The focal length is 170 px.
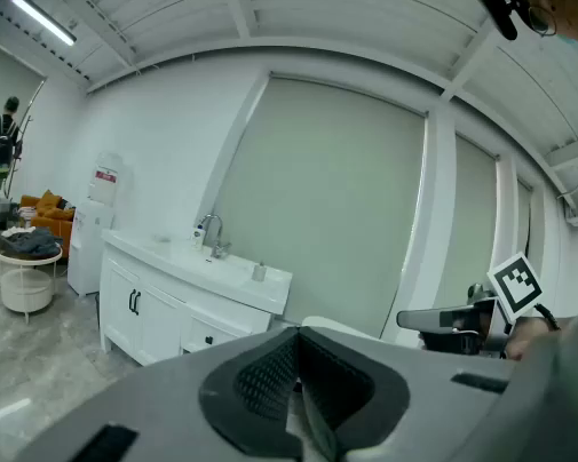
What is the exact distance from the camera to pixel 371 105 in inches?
51.18

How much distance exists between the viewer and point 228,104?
1.254 m

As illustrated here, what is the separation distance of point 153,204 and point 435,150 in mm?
2279

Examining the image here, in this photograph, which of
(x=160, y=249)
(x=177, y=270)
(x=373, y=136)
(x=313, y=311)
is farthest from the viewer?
(x=373, y=136)

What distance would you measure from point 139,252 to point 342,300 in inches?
48.09

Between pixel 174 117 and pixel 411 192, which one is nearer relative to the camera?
pixel 411 192

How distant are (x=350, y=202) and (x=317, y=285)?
638mm

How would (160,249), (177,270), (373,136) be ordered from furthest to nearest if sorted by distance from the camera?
1. (373,136)
2. (160,249)
3. (177,270)

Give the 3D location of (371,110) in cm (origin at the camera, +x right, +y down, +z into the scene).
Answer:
(72.1, -108.8, 129.3)

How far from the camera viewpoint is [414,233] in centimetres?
111.4

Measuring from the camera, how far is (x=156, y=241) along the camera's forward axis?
3.080ft

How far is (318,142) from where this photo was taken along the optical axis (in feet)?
4.253

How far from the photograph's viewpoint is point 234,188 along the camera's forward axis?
1.318 m

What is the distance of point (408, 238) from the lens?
3.706ft

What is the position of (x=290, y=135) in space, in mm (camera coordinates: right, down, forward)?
(7, -785, 1331)

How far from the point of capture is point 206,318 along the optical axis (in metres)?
0.585

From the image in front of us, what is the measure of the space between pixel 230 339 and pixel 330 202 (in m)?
1.038

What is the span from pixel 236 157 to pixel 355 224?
1082 mm

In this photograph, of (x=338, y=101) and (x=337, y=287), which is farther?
(x=338, y=101)

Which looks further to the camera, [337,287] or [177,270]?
[337,287]

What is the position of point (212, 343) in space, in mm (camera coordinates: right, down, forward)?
(-311, 447, 579)

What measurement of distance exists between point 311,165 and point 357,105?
0.761 m

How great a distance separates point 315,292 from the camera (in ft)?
3.780
